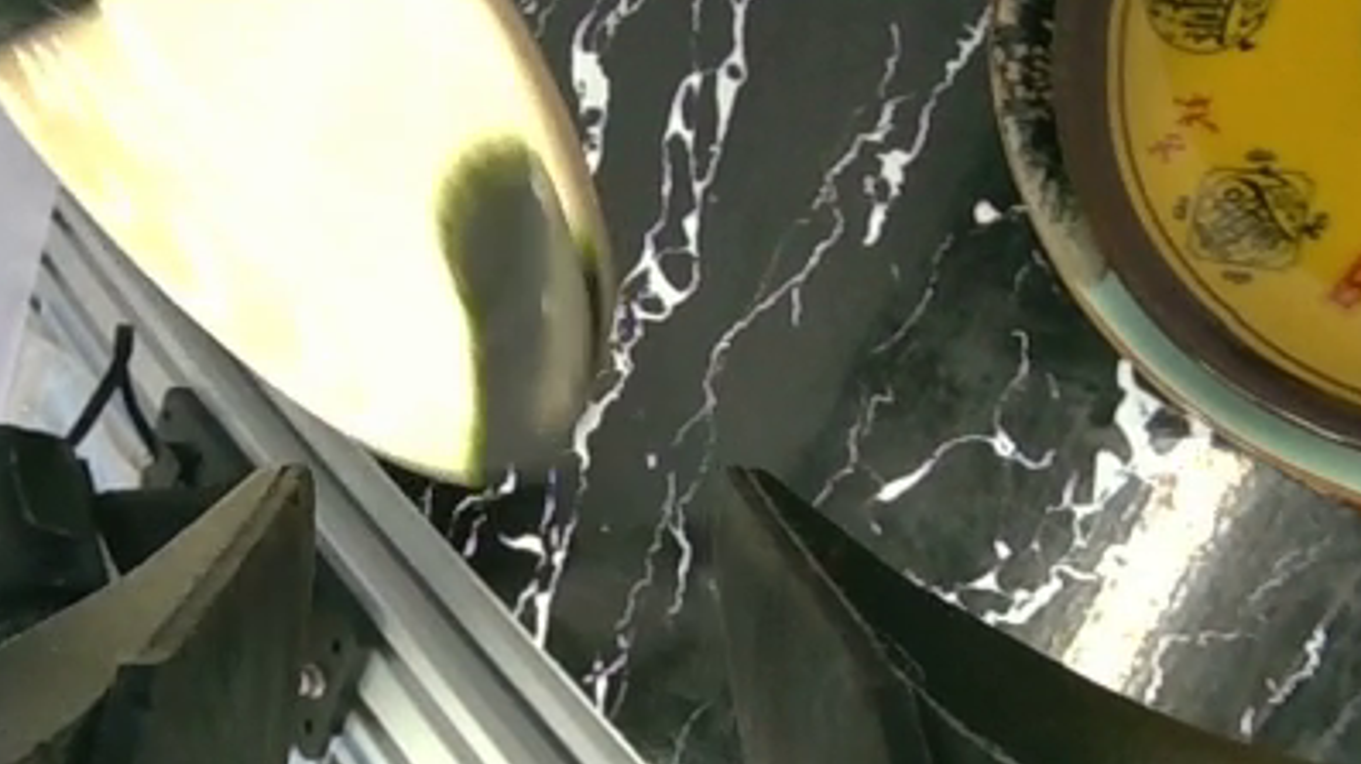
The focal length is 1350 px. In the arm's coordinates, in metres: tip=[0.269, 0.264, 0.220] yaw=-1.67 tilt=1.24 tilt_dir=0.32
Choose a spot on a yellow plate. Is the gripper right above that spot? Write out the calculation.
Yellow plate: pixel (1331, 73)
Where the gripper would land: (1271, 511)
Offset right in the image ≈ 0.037 m
Offset up in the image ≈ 0.074 m
Image right, in the arm's axes = (cos(yaw), sin(yaw)) = (cos(-1.67), sin(-1.67)) = (-0.099, -0.995)
Image up, in the arm's axes = (-sin(yaw), cos(yaw)) = (0.995, -0.099)
Move = offset right × image right + offset up × image up = 0.037 × (-0.099, -0.995) + 0.074 × (0.995, -0.099) = (0.070, -0.044) m
Target = tip + move = (0.269, 0.264) + (0.070, -0.044) = (0.339, 0.220) m
Length of the move = √(0.070² + (-0.044)²) = 0.083 m
Lined up (within 0.02 m)? 0.083 ≥ 0.02, so no
